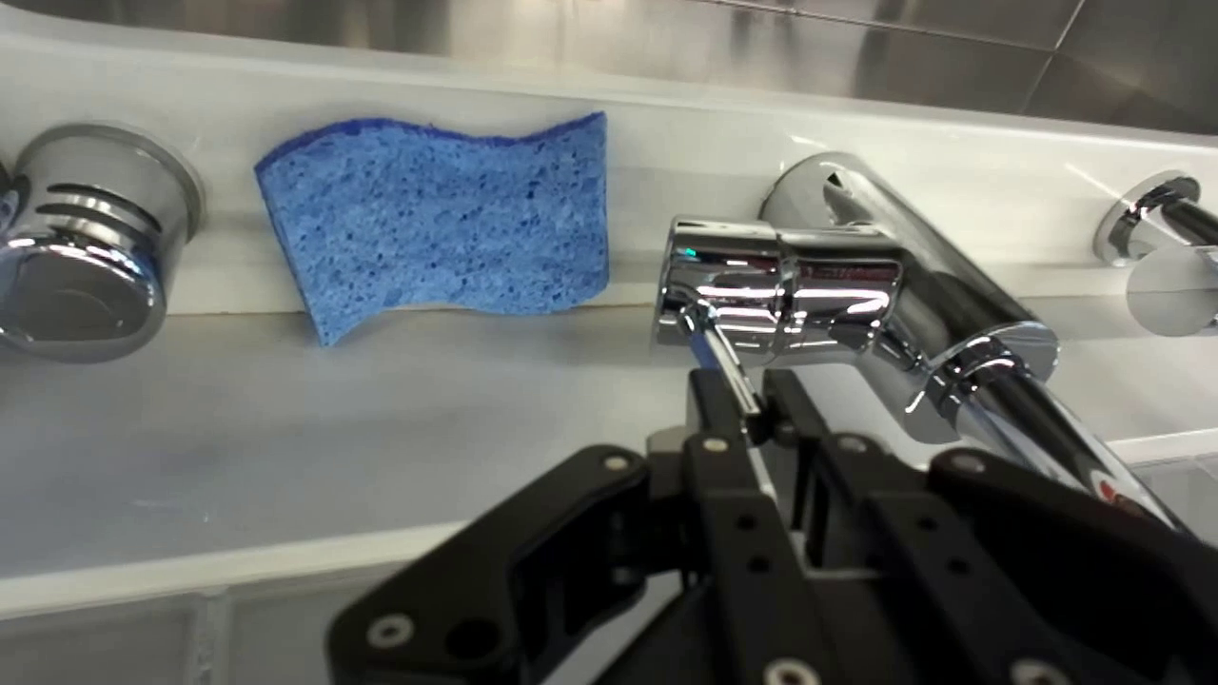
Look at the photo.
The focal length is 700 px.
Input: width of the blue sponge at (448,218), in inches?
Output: 2.5 in wide.
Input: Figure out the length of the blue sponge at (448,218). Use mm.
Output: Somewhere around 104 mm.
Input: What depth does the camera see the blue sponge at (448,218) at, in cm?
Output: Around 23.1 cm.
